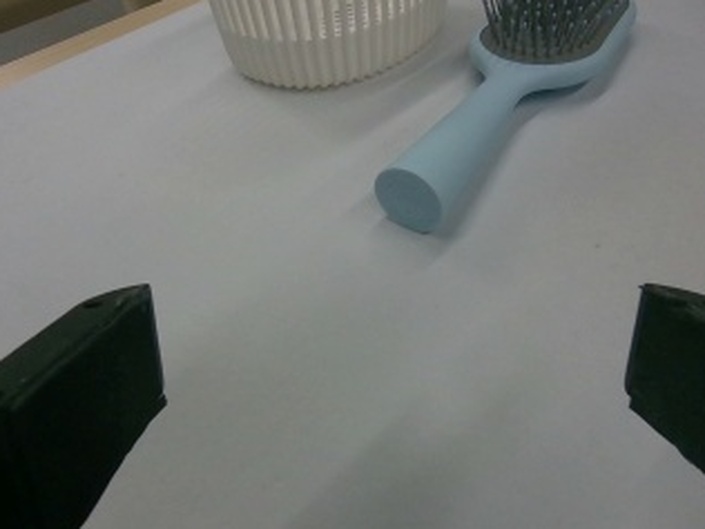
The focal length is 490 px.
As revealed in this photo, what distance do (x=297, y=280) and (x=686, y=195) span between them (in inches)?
6.59

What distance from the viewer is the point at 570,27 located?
0.241 metres

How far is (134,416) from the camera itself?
0.261 feet

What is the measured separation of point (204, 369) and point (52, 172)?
164 millimetres

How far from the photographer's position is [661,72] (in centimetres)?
26.4

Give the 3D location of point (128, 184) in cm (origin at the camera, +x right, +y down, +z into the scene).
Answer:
(-11.4, -4.1, 24.6)

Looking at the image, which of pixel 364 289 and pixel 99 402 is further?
pixel 364 289

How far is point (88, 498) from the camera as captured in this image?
0.069m

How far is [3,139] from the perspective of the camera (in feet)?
0.935

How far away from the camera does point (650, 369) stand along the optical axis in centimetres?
8.0

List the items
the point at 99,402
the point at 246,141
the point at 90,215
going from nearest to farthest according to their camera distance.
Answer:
1. the point at 99,402
2. the point at 90,215
3. the point at 246,141

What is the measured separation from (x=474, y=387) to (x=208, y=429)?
0.087 m

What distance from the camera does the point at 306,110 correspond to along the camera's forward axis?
0.273 metres

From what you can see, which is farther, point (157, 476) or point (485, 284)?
point (485, 284)

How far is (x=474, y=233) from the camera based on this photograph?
0.201 meters

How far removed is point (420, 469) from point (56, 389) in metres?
0.108

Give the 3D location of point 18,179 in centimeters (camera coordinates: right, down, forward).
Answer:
(-17.8, -4.5, 25.8)

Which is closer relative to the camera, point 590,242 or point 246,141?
point 590,242

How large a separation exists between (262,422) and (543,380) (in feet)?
0.303

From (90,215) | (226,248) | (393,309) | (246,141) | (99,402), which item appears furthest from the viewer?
(246,141)

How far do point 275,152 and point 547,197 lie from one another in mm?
134

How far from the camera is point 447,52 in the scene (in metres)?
0.302

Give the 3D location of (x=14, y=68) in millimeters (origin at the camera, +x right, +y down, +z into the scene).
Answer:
(-277, -161, 395)
